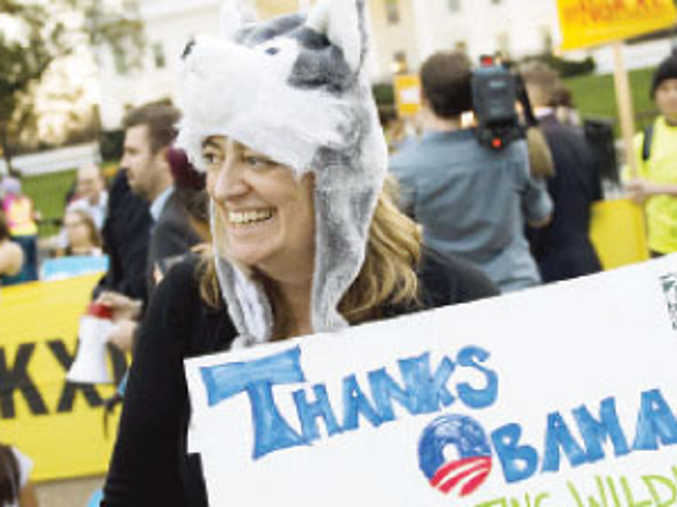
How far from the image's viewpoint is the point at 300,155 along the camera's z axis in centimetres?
177

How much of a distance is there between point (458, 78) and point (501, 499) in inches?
119

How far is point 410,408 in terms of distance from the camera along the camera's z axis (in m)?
1.77

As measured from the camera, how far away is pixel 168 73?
7522 cm

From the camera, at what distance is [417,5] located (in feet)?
248

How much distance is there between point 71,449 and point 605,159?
9223 millimetres

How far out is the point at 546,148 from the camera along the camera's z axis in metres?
5.84

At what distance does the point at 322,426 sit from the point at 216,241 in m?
0.41

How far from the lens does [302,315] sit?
1977 mm

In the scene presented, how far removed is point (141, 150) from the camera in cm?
437

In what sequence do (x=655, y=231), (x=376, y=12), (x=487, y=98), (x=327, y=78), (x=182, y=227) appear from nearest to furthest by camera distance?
(x=327, y=78) < (x=182, y=227) < (x=487, y=98) < (x=655, y=231) < (x=376, y=12)

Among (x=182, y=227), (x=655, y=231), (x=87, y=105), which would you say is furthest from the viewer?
(x=87, y=105)

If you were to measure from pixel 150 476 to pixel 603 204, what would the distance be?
5934mm

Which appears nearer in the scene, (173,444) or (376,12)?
(173,444)

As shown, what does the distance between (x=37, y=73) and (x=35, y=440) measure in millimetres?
32563

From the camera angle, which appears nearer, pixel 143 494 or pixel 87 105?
pixel 143 494

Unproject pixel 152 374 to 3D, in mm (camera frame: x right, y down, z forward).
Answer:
(-357, 233, 1952)

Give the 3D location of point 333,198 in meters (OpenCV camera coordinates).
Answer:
(-0.01, -0.10, 1.82)

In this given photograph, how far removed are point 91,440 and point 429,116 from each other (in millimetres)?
3620

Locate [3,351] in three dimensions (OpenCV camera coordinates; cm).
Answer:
(-230, 68, 691)

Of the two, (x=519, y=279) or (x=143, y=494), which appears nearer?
(x=143, y=494)

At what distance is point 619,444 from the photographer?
5.78ft

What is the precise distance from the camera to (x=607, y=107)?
30692 mm
